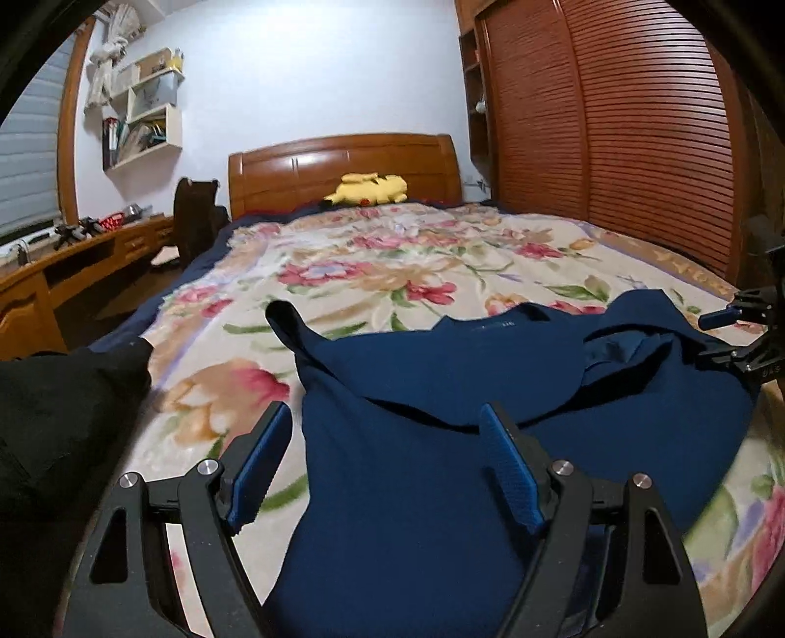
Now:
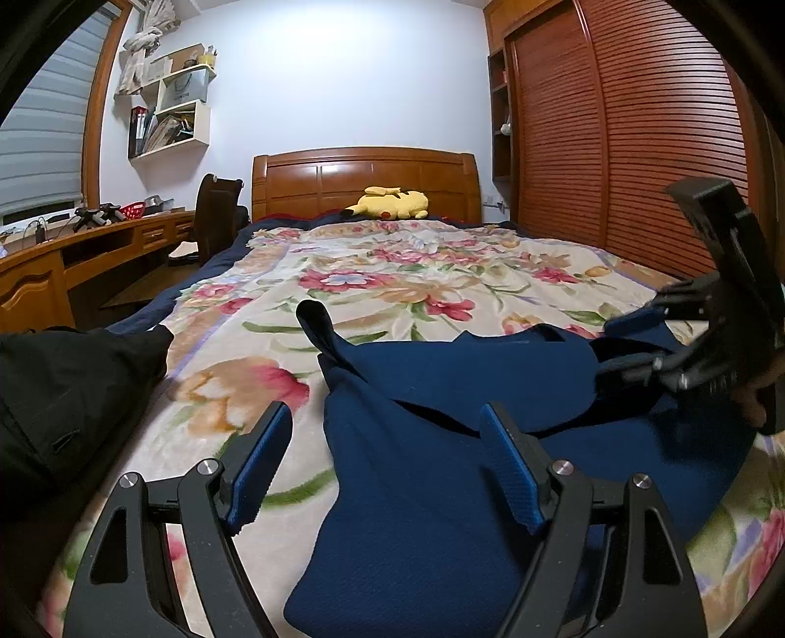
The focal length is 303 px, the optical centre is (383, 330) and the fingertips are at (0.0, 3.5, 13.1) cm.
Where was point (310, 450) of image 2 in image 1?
[294, 453]
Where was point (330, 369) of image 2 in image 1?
[304, 369]
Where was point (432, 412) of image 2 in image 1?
[407, 409]
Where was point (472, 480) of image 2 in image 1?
[466, 479]
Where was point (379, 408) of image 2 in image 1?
[352, 407]
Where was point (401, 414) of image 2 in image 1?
[375, 412]
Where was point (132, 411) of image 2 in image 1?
[119, 428]
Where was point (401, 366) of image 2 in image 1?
[375, 361]
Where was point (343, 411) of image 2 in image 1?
[317, 412]
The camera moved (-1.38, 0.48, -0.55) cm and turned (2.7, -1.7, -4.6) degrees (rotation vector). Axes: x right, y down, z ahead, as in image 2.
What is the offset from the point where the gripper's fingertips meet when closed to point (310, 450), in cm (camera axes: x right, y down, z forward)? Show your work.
Same point in image 1: (294, 453)
Lens distortion: too large to triangulate
Depth by eye ≈ 19.3 cm
Right of the camera ≈ -5.0 cm
Down from the camera ≈ 8.3 cm
Offset = (right, down, depth) - fingertips = (-5.0, 8.3, 19.3) - (0.0, 3.5, 13.1) = (-5.0, 4.8, 6.2) cm
Would the fingertips close on that exact spot? no
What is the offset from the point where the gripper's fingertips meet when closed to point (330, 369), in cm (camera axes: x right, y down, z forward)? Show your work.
Same point in image 1: (304, 369)
Lens distortion: too large to triangulate
Depth by eye ≈ 24.8 cm
Right of the camera = (x - centre x) · depth / focal length = (330 - 383) · 24.8 / 303 = -4.3 cm
Down from the camera = (y - centre y) · depth / focal length = (369 - 330) · 24.8 / 303 = 3.2 cm
Offset = (right, down, depth) - fingertips = (-4.3, 3.2, 24.8) - (0.0, 3.5, 13.1) = (-4.3, -0.3, 11.7) cm
Would the fingertips close on that exact spot? no
